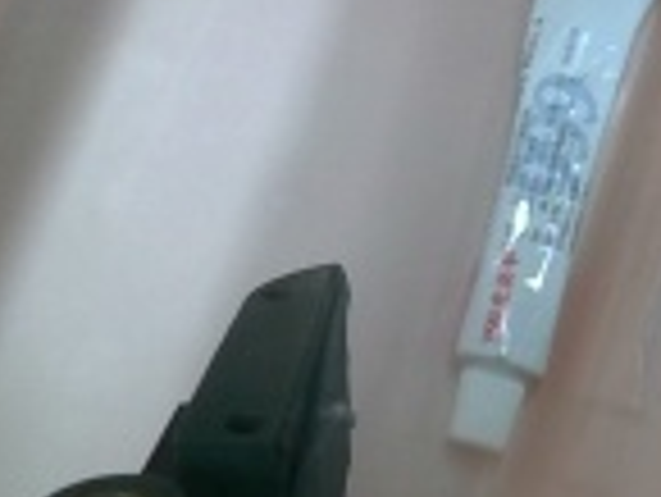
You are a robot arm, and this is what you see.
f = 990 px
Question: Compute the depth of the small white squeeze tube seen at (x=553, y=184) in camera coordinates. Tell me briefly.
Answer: 225mm from the camera.

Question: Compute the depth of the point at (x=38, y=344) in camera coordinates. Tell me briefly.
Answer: 221mm from the camera.

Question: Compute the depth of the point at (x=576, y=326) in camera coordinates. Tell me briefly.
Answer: 225mm from the camera.

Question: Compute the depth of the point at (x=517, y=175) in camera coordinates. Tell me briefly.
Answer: 227mm from the camera.

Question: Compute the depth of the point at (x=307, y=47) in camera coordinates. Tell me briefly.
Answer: 237mm from the camera.

